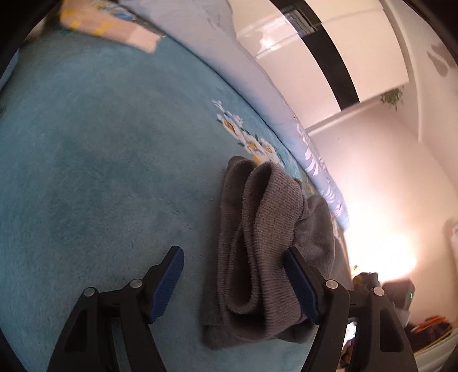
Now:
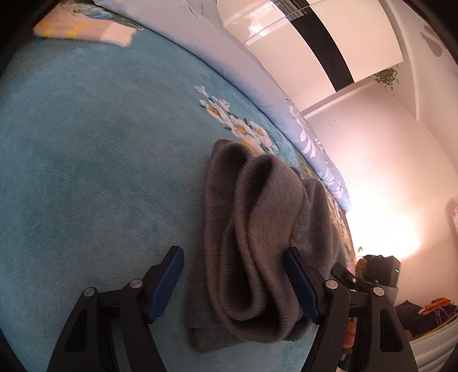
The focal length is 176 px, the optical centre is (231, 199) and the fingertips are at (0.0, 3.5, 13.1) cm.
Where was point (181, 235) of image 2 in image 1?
[201, 241]
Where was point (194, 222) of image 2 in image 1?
[212, 230]
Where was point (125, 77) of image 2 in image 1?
[151, 84]
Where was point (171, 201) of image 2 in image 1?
[193, 209]
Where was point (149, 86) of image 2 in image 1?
[172, 96]
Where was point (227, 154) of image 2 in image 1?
[240, 170]
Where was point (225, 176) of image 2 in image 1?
[238, 189]
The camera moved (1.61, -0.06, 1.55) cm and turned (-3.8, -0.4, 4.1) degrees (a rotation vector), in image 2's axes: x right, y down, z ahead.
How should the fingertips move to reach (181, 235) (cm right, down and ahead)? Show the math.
In image 1: (201, 241)
Lens distortion: small
With the camera's turn undone = (201, 241) rotated by (3.8, 0.4, -4.1) degrees = (205, 231)
Shift in x = 205 - 181 = 24 px
Pixels from centre = 205 - 231 = -26 px
Depth = (focal length · move right - pixels from centre · move ahead) / shift = (176 · 1.61 - (-26) · 1.55) / 24 = (283.36 - (-40.3)) / 24 = 323.66 / 24 = 13.5 cm
Right of the camera ≈ -4.0 cm
Down from the camera ≈ 2.8 cm
Offset = (right, down, depth) - fingertips = (-4.0, 2.8, 13.5) - (0.0, 3.5, 13.1) = (-4.0, -0.7, 0.4) cm
If I closed now, would that point be between the fingertips? maybe
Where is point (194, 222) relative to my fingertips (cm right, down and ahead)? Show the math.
In image 1: (212, 230)
Lens distortion: small
With the camera's turn undone = (212, 230) rotated by (3.8, 0.4, -4.1) degrees = (215, 219)
Shift in x = 215 - 194 = 21 px
Pixels from centre = 215 - 231 = -16 px
Depth = (focal length · move right - pixels from centre · move ahead) / shift = (176 · 1.61 - (-16) · 1.55) / 21 = (283.36 - (-24.8)) / 21 = 308.16 / 21 = 14.7 cm
Right of the camera = (x - centre x) · depth / focal length = (194 - 231) · 14.7 / 176 = -3.1 cm
Down from the camera = (y - centre y) · depth / focal length = (222 - 199) · 14.7 / 176 = 1.9 cm
Offset = (right, down, depth) - fingertips = (-3.1, 1.9, 14.7) - (0.0, 3.5, 13.1) = (-3.1, -1.6, 1.6) cm
If I closed now, would that point be between the fingertips? no
